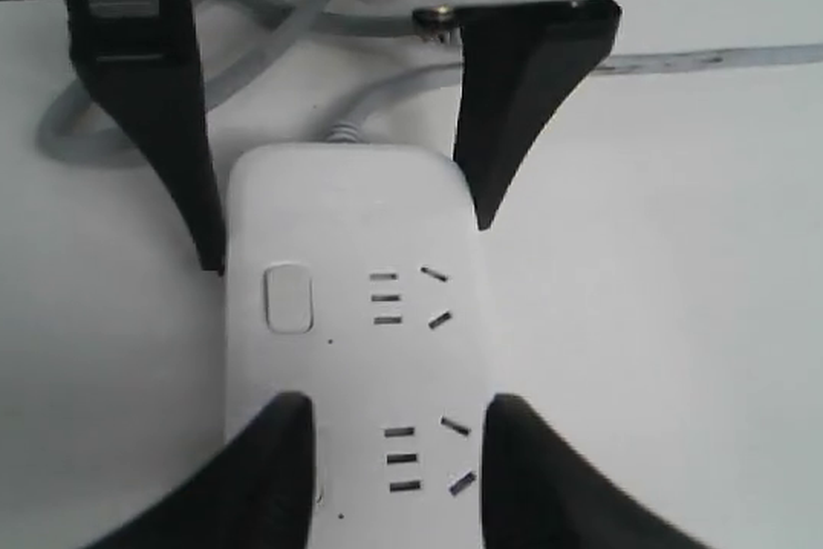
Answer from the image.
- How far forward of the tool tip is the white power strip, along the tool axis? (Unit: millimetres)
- 75 mm.
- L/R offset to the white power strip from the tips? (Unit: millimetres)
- 9 mm left.
